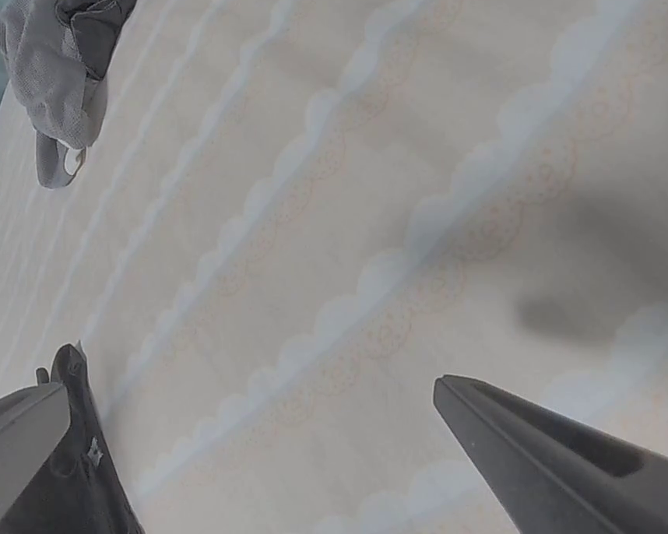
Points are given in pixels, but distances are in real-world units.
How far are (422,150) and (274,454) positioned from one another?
6.11 inches

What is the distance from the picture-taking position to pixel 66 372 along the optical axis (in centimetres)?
32.6

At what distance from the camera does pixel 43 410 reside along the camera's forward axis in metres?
0.07

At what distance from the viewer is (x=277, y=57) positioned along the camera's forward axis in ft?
0.67

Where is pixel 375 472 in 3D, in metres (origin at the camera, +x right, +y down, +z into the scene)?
(0.019, 0.083, 0.162)

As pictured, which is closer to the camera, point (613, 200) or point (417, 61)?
point (613, 200)

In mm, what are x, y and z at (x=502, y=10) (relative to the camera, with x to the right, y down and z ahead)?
(70, -94, 135)

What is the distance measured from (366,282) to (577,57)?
115 millimetres

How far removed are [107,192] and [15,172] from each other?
499mm

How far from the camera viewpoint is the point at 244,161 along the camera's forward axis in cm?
21.8

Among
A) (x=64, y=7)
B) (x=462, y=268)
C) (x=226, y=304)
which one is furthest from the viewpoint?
(x=64, y=7)

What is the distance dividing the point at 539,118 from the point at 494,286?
0.06 meters

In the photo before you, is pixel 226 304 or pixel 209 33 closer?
pixel 226 304

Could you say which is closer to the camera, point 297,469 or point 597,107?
point 597,107

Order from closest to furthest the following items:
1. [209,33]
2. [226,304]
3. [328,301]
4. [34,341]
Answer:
[328,301] < [226,304] < [209,33] < [34,341]

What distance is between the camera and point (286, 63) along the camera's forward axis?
0.20 meters

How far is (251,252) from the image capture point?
0.21 m

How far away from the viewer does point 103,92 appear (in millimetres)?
357

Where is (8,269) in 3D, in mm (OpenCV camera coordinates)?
(-557, 27, 562)

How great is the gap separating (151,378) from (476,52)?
27.2 cm

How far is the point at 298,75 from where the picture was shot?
196 millimetres

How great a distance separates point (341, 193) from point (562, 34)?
0.356ft

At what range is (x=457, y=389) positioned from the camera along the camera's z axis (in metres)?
0.10
